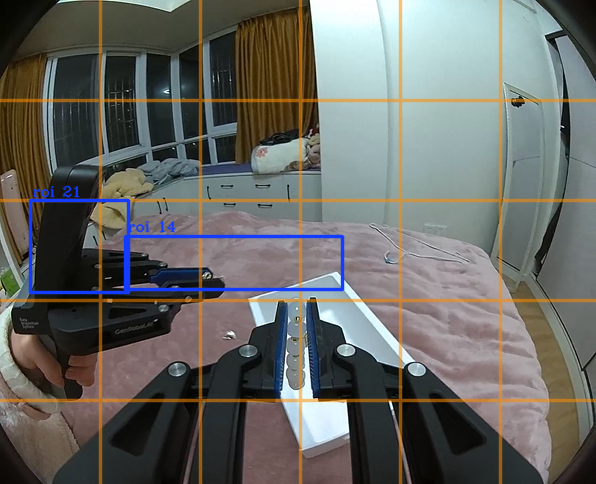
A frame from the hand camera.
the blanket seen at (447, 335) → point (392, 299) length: 159 mm
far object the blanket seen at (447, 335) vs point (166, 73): Point (166, 73)
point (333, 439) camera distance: 188 mm
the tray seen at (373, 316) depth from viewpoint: 345 mm
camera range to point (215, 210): 2028 mm
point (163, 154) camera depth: 2331 mm
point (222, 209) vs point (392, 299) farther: Point (222, 209)
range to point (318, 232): 829 mm
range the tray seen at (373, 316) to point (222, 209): 1899 mm
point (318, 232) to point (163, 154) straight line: 2556 mm
